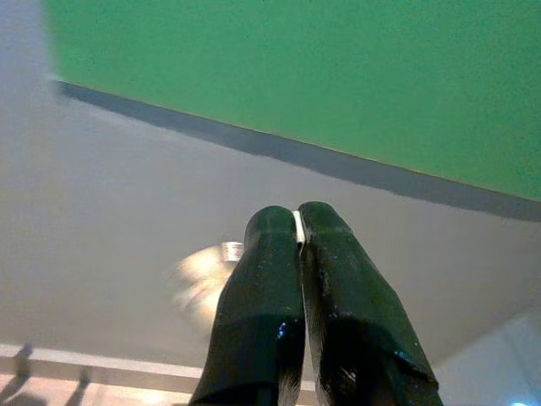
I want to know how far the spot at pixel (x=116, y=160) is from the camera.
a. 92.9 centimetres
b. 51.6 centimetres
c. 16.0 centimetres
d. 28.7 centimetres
d
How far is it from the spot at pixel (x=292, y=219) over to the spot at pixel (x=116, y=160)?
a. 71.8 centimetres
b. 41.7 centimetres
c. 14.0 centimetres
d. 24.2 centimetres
d
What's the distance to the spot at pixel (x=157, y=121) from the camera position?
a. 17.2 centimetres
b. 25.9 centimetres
b
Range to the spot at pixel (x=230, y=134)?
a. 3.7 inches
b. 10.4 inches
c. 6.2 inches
b
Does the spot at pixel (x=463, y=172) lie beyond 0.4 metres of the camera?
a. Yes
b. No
b
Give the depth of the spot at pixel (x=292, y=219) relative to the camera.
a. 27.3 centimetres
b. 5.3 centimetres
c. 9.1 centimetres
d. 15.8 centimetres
c
